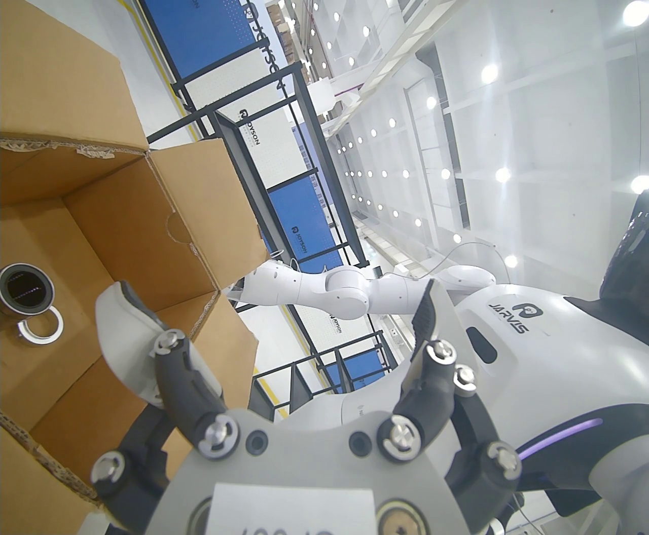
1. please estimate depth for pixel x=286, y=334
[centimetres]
326.6 cm
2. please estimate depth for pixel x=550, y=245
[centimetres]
388.8 cm
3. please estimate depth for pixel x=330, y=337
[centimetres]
379.3 cm
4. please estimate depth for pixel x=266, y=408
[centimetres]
185.5 cm
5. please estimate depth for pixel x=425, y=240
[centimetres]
601.7 cm
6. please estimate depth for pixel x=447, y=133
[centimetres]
456.6 cm
